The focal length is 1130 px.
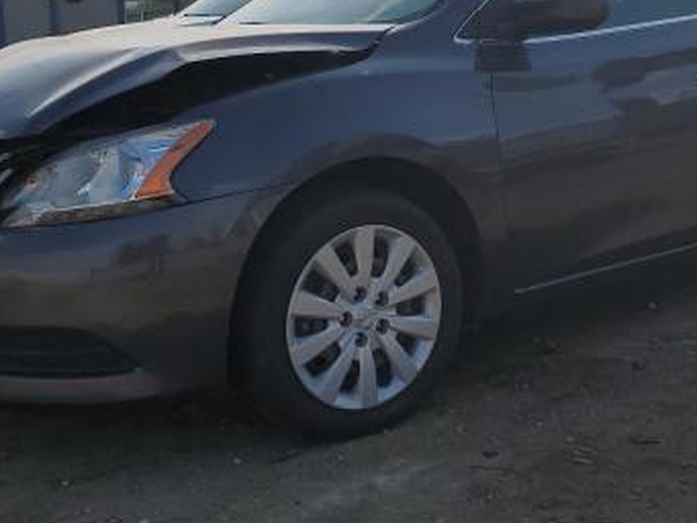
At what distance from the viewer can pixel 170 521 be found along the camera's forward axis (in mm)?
3098

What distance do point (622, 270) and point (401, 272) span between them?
3.23 ft

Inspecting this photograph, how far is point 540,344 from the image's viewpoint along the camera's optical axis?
171 inches

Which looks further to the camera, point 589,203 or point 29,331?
point 589,203

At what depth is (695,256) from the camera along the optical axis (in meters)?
4.33

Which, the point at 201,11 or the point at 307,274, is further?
the point at 201,11

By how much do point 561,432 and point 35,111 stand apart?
1.83m

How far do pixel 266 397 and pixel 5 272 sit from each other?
0.81m

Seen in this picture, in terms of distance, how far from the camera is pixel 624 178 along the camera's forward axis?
12.9 feet

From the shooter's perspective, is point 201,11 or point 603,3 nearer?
point 603,3

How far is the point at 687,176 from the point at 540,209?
727mm

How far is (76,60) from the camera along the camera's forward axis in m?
3.58

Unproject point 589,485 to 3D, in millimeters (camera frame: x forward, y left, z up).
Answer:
(3119, -664, -615)

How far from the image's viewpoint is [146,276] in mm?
3171

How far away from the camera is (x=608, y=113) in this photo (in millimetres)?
3884

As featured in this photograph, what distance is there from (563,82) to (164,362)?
163 cm

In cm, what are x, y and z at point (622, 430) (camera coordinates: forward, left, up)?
(348, -84, -52)

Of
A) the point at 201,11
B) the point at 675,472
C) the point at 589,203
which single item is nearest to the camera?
the point at 675,472

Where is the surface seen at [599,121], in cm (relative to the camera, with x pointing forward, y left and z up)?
(386, -87, 49)

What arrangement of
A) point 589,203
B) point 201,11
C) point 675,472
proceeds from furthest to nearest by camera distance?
point 201,11 > point 589,203 > point 675,472

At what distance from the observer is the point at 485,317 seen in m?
3.85

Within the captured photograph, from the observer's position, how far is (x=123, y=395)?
10.7 ft

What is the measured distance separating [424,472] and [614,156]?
4.45ft
